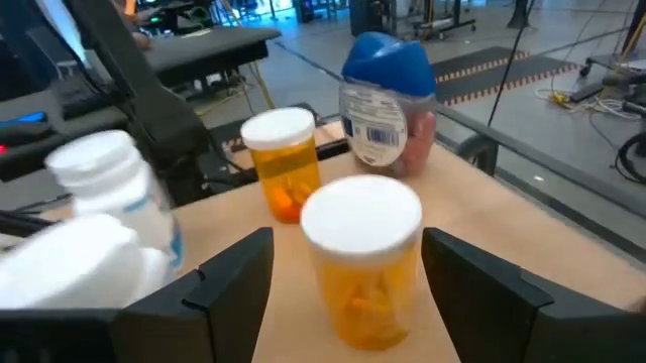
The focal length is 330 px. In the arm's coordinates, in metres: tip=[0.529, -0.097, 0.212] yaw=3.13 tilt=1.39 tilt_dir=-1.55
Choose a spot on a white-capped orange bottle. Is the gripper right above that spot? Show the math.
White-capped orange bottle: pixel (360, 263)
Going straight down, the gripper lands at: (355, 267)
Gap right in the image ~ 0.002 m
Gap up in the image ~ 0.000 m
Image right, in the arm's axes = (cos(yaw), sin(yaw)) = (cos(3.13), sin(3.13)) = (-1.000, 0.012)
Image up, in the arm's axes = (-sin(yaw), cos(yaw)) = (-0.012, -1.000)
Move = gap right * image right + gap up * image up = 0.002 * (-1.000, 0.012) + 0.000 * (-0.012, -1.000) = (-0.002, 0.000) m
Goal = tip + move = (0.529, -0.097) + (-0.002, 0.000) = (0.527, -0.097) m
Distance to move = sqrt((-0.002)**2 + 0.000**2) = 0.002 m
Lined up (within 0.02 m)? 0.002 < 0.02, so yes
